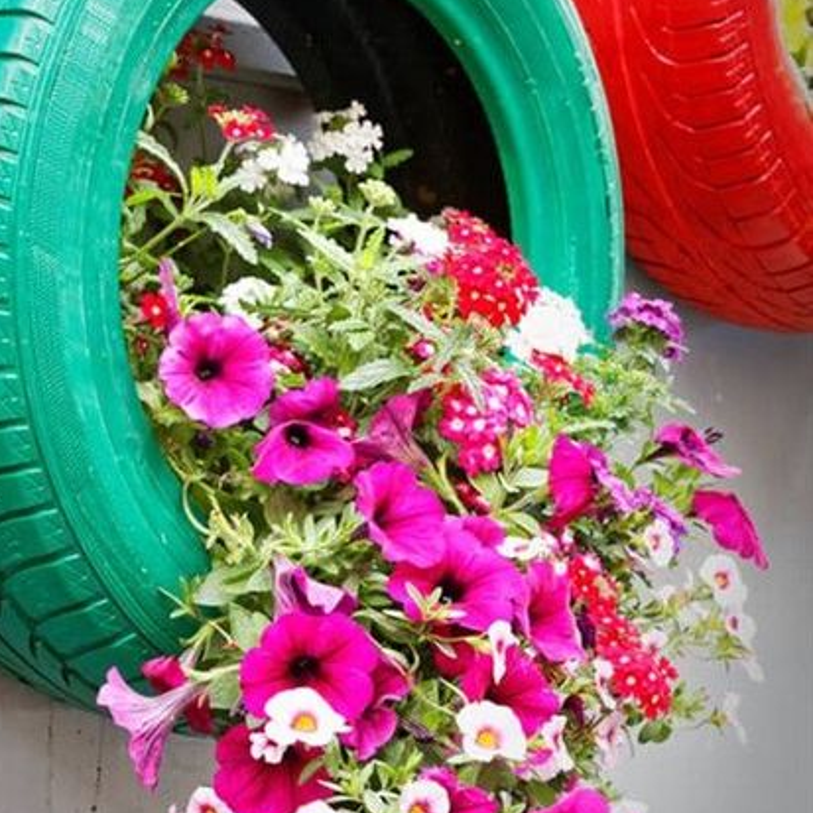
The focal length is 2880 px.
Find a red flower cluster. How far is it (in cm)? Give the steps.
Pixel: (621, 642)
Edges: (573, 556), (664, 715)
Size in pixels = √((664 - 573)² + (715 - 556)²) = 183 px
True size ≈ 10.9 cm
Distance = focal length × true size / size in pixels = 2880 × 10.9 / 183 = 171.5 cm
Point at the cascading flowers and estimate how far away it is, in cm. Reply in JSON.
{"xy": [408, 593], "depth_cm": 161.8}
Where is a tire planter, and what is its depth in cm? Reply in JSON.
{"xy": [50, 156], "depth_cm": 170.1}
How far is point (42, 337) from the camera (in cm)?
168.6
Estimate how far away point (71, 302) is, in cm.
169.6
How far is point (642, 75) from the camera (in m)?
2.252
